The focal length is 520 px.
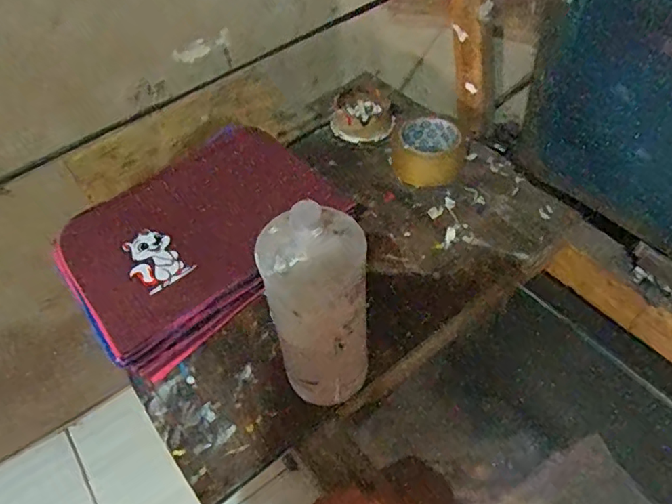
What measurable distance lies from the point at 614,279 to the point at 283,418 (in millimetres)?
417

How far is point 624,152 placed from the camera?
52.2cm

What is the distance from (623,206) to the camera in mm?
549

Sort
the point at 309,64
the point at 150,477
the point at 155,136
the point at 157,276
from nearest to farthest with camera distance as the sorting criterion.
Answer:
the point at 157,276, the point at 155,136, the point at 309,64, the point at 150,477

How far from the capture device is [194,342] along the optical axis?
56.6 cm

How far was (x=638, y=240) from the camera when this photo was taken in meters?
0.564

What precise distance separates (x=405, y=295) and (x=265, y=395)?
0.193 metres

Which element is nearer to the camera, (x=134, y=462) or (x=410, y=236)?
(x=410, y=236)

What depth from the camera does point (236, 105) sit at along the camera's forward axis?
2.867ft

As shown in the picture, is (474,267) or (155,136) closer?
(474,267)

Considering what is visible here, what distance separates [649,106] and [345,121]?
39.8 centimetres

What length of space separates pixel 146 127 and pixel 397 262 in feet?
1.501

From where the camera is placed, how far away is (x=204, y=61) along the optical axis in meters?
0.866

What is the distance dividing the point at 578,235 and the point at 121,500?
3.475 feet

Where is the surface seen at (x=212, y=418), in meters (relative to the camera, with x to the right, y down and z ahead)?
(-0.124, 0.167, 0.517)

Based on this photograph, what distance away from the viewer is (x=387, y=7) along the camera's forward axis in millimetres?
825

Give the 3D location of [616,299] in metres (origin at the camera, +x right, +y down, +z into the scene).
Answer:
(0.329, 0.056, 0.606)

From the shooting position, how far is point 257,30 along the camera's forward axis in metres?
1.015

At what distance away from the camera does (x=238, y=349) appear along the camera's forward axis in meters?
0.561

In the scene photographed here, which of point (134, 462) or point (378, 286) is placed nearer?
point (378, 286)

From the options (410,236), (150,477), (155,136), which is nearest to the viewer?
(410,236)

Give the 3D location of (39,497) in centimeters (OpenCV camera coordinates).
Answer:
(-65.6, 54.3, 114.3)

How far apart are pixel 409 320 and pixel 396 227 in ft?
0.455
